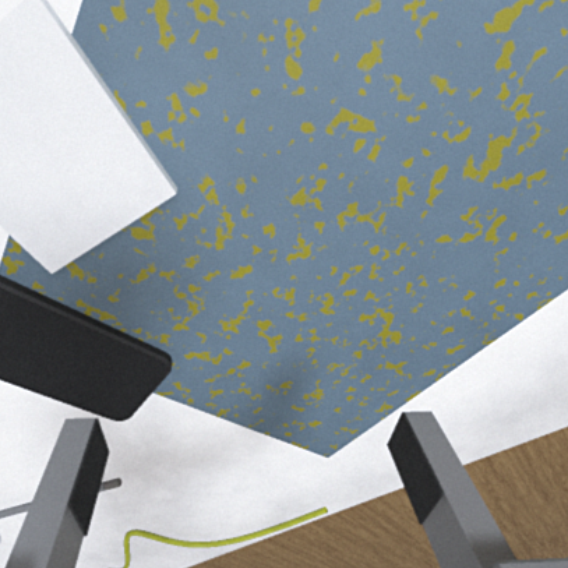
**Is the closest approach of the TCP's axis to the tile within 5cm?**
no

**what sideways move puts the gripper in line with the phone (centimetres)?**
left: 12.2cm

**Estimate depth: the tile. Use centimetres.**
13.7cm

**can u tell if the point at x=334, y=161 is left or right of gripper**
right

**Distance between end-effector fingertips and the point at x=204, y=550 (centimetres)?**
35.6cm

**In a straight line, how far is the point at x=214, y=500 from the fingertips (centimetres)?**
24.3cm

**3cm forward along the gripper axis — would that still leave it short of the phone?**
yes

